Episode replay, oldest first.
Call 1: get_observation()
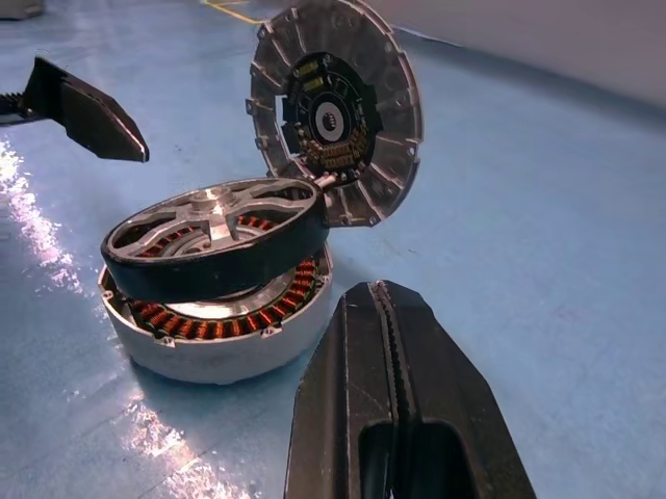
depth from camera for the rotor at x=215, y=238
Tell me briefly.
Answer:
Maybe 16.4 centimetres.
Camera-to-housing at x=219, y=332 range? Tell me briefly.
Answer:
Around 15.1 centimetres.
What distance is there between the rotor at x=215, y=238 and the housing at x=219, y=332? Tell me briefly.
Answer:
The distance is about 3.8 centimetres.
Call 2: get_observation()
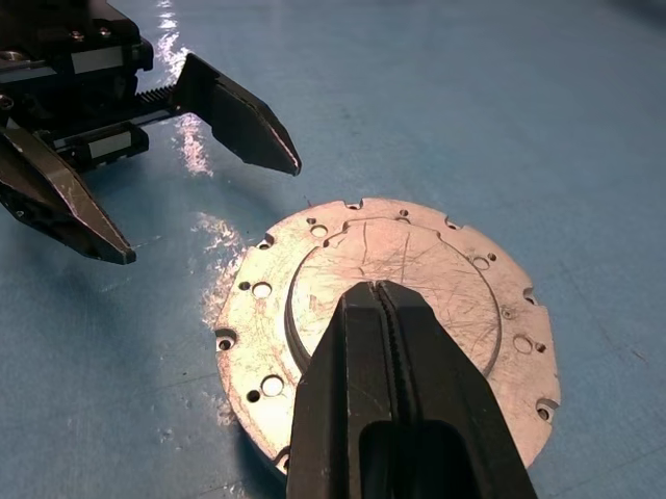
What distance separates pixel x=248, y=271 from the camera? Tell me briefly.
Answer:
12.3 centimetres, roughly.
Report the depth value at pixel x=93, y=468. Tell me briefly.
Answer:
Estimated at 12.0 centimetres.
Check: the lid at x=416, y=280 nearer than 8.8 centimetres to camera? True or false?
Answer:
false
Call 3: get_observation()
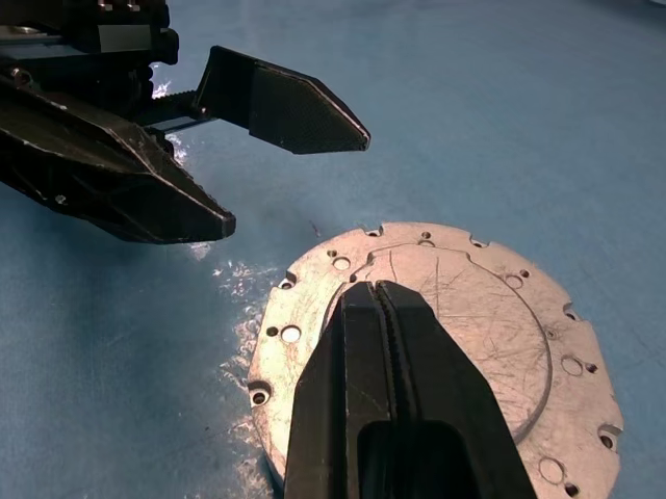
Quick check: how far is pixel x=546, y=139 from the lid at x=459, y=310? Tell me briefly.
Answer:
Best guess: 20.4 centimetres.
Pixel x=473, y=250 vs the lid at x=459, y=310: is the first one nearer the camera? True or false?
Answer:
false
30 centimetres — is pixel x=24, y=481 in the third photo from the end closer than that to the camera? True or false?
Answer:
true
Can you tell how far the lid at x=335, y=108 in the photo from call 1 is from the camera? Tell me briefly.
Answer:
Its depth is about 17.2 centimetres.
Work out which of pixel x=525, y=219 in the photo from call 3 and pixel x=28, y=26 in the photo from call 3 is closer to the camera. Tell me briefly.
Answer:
Pixel x=28, y=26 in the photo from call 3 is closer.
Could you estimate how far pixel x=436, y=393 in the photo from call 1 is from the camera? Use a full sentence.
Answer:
Pixel x=436, y=393 in the photo from call 1 sits about 6.3 centimetres away.
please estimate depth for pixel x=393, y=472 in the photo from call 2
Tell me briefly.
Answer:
6.1 centimetres or so.
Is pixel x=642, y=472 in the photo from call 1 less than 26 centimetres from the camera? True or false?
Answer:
true
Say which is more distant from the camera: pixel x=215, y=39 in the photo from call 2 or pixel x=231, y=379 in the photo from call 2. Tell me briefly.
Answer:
It's pixel x=215, y=39 in the photo from call 2.
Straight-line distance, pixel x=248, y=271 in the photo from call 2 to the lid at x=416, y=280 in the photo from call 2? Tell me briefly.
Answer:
Around 5.0 centimetres.
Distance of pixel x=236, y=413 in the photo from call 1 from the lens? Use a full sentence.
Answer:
Pixel x=236, y=413 in the photo from call 1 sits about 15.9 centimetres away.
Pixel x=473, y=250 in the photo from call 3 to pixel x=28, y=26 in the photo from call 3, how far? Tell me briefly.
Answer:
I get 14.9 centimetres.
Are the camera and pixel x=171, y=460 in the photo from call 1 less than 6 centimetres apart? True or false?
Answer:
false
